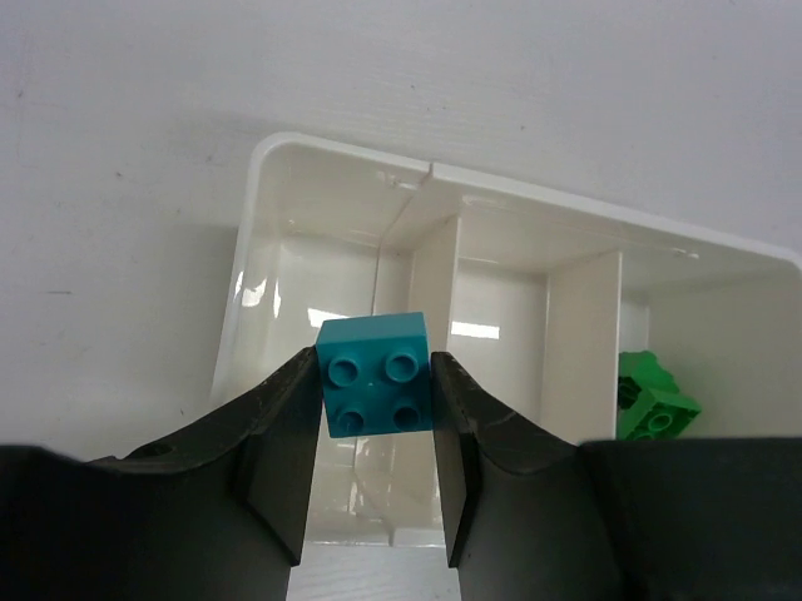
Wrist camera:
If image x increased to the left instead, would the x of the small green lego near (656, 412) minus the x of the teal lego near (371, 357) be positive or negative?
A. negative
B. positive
A.
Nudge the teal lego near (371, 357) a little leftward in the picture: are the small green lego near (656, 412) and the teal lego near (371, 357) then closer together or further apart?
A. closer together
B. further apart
B.
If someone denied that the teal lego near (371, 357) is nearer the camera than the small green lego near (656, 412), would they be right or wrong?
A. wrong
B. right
A.
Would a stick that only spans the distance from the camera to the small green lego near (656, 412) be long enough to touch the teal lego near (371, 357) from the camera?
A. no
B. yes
B.
